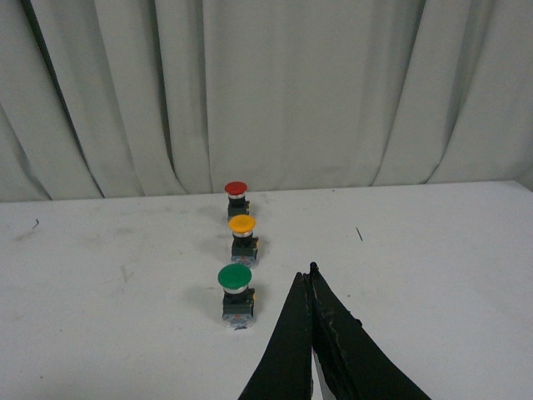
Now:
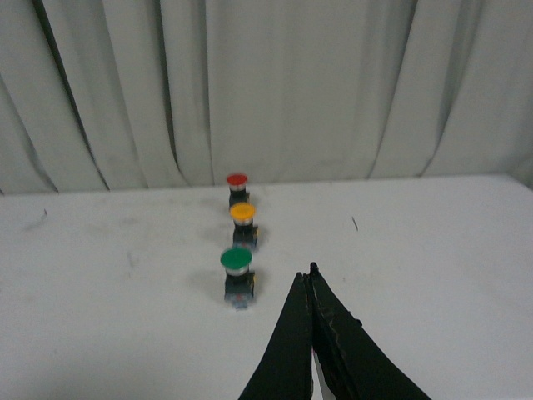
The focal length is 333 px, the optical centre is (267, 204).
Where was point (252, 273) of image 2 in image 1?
[252, 290]
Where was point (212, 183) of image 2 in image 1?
[211, 191]
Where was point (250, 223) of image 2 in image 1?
[249, 235]
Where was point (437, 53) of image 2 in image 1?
[445, 56]
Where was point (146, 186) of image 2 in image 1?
[143, 193]
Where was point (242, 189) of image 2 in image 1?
[242, 197]
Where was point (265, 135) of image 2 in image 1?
[265, 141]
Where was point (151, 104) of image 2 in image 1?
[146, 110]
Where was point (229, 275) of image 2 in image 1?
[227, 293]
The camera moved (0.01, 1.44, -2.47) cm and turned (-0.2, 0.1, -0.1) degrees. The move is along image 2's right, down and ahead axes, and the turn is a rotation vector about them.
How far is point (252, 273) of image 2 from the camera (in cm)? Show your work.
Match in image 1: (252, 290)
Lens distortion: small
Corrected for the turn = (252, 290) rotated by (0.2, -0.1, 0.1) degrees = (251, 289)
Shift in y = 289 - 273 = 16 px
Pixels from centre = 289 - 204 = 85 px
Depth = (focal length × move down - pixels from centre × move ahead) / shift = (333 × 1.44 - 85 × (-2.47)) / 16 = (479.52 - (-209.95)) / 16 = 689.47 / 16 = 43.1 cm
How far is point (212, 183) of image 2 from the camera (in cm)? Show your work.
Match in image 1: (211, 191)
Lens distortion: small
Corrected for the turn = (211, 191) rotated by (0.2, -0.1, 0.1) degrees = (210, 190)
Shift in y = 190 - 183 = 7 px, too small to triangulate
Depth by eye ≈ 71.4 cm
